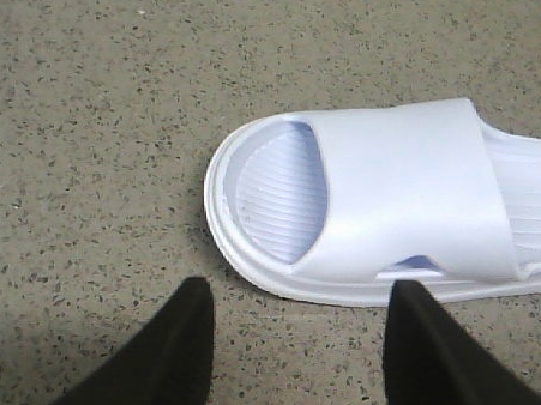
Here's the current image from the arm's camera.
<question>Estimate how much forward motion is left before the fingertips come level with the slipper located at (332,205). In inches, please.</question>
<answer>Counting only the direction the gripper points, the slipper located at (332,205) is ahead of the jaw tips by 4.8 inches.</answer>
<question>Is the slipper located at (332,205) sitting left or right of the fingertips?</question>
<answer>To reach the slipper located at (332,205), the hand has to go right.</answer>
